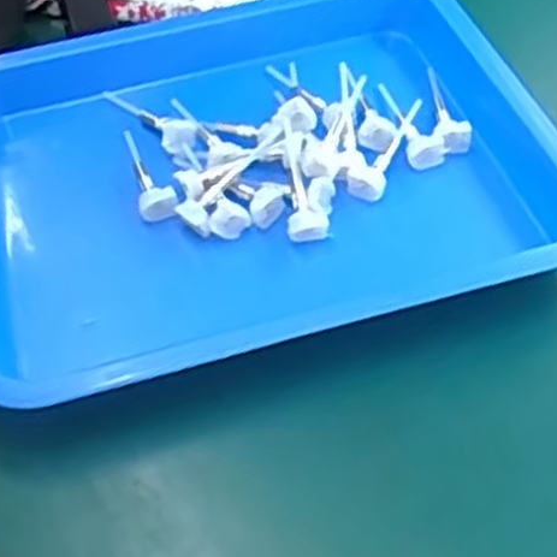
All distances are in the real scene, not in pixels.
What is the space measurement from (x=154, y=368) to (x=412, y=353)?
0.110 m

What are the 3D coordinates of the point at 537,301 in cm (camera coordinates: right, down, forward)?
(11.4, 0.9, 42.8)

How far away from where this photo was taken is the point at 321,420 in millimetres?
386

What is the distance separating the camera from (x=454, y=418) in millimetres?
393

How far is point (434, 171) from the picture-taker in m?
0.472

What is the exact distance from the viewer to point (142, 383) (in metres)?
0.387

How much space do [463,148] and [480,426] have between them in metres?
0.151

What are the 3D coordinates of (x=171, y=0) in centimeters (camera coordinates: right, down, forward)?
(-6.4, -16.7, 55.7)

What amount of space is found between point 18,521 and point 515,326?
22.0 cm

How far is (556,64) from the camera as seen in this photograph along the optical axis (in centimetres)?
55.2

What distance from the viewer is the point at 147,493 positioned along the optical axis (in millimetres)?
372

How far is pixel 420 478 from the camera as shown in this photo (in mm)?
376

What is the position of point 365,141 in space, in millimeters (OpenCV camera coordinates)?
(43, -69, 476)

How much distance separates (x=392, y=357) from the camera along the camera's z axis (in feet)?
1.341

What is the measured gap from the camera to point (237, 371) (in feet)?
1.281
